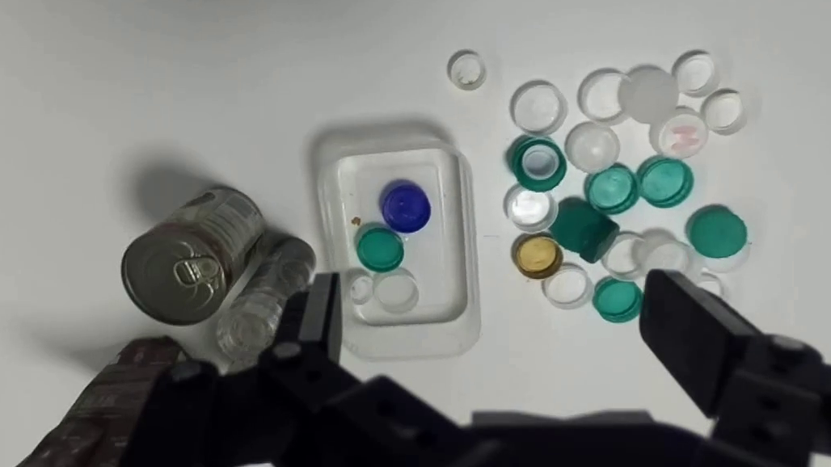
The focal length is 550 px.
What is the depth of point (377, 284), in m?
0.490
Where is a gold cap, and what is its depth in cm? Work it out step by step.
Pixel: (537, 256)
Endpoints: (512, 256), (563, 256)
Size in pixels = 563 - 512 = 51 px
True size: about 4.3 cm
Distance from the camera = focal length * true size / size in pixels = 550 * 4.3 / 51 = 46.4 cm
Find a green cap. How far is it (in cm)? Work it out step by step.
Pixel: (381, 250)
Endpoints: (356, 243), (403, 255)
Size in pixels = sqrt((403 - 356)^2 + (255 - 243)^2) = 49 px
True size: about 4.2 cm
Distance from the camera = focal length * true size / size in pixels = 550 * 4.2 / 49 = 47.1 cm
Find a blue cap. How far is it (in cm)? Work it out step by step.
Pixel: (406, 208)
Endpoints: (396, 180), (414, 232)
Size in pixels = sqrt((414 - 396)^2 + (232 - 180)^2) = 55 px
True size: about 4.6 cm
Distance from the camera = focal length * true size / size in pixels = 550 * 4.6 / 55 = 46.0 cm
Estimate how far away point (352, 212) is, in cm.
47.2
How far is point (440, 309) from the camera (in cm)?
50.0
